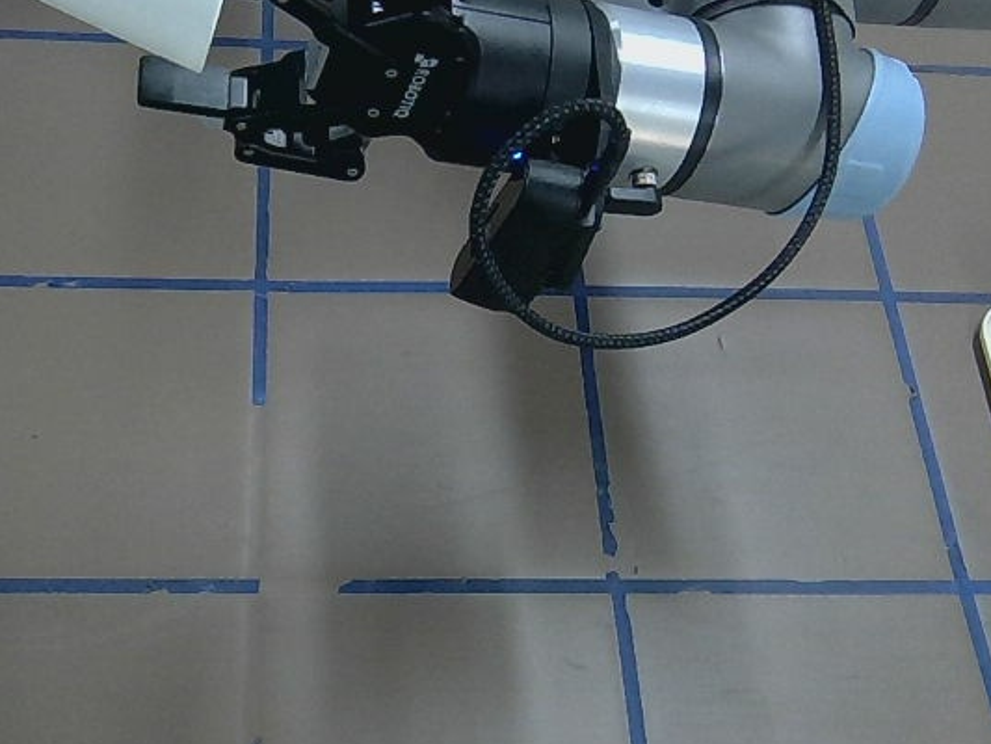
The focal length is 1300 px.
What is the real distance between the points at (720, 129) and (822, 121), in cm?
4.4
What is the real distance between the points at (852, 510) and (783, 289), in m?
0.189
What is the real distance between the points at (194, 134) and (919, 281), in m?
0.579
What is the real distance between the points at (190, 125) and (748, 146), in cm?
59.4
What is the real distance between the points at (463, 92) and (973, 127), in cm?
75.1
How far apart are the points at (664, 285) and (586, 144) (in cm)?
47.9
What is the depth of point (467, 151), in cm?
52.5
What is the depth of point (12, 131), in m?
1.033
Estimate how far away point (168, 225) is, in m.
0.995
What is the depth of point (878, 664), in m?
0.846
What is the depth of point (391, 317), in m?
0.960
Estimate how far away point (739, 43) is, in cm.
53.7
